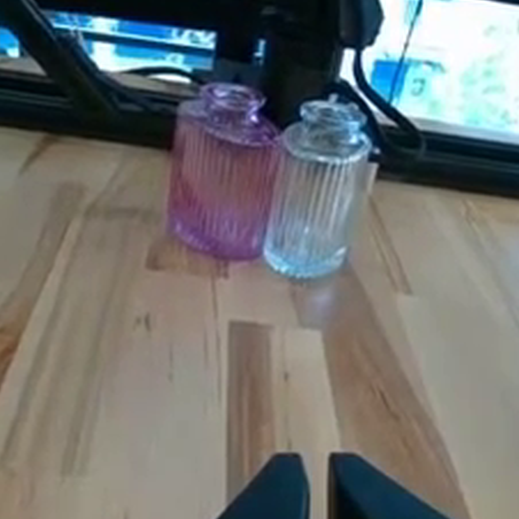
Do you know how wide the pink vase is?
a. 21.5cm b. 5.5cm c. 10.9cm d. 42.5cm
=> b.
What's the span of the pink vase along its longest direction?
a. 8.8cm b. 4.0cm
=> a.
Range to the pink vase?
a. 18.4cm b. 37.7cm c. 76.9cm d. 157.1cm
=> b.
